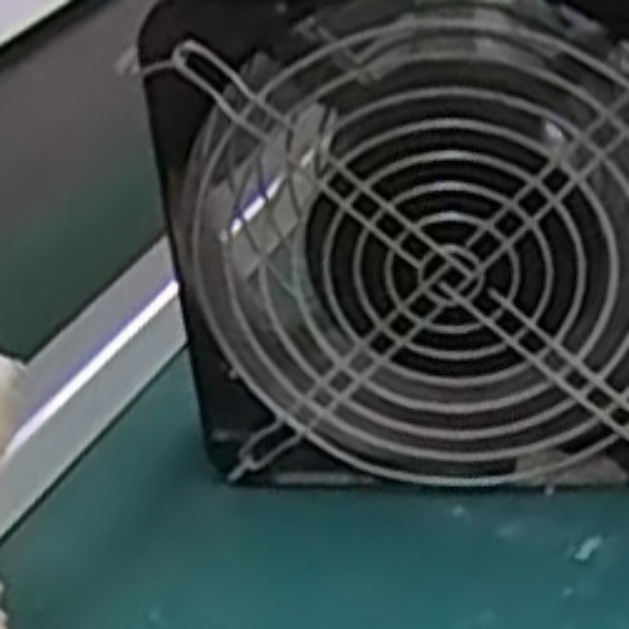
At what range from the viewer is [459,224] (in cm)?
39.3

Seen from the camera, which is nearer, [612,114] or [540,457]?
[612,114]

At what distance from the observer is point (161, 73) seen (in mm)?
383

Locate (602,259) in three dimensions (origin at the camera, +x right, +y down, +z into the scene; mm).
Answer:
(75, -15, 395)

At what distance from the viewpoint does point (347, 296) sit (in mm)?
410

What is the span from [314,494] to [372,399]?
40 mm

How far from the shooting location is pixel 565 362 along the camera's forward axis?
40.9 centimetres

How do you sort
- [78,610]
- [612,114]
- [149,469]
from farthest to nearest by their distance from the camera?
[149,469], [78,610], [612,114]

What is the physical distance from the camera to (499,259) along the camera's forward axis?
15.63 inches

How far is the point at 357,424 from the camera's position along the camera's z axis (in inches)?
16.97

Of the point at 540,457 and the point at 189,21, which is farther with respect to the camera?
the point at 540,457

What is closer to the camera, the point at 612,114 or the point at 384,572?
the point at 612,114

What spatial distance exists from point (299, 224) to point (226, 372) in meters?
0.054

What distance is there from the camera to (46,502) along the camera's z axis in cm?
45.2

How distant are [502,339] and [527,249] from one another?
0.028 m

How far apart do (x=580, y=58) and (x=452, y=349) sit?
8.8 cm

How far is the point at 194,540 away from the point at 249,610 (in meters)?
0.034

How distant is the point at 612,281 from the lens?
1.307 feet

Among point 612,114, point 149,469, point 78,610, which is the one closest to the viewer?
point 612,114

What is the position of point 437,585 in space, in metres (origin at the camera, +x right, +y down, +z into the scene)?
(0.033, 0.074, 0.409)

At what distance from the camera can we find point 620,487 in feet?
1.418

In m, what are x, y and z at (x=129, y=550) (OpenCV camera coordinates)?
(-0.052, 0.067, 0.433)

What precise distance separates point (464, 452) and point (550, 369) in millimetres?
39
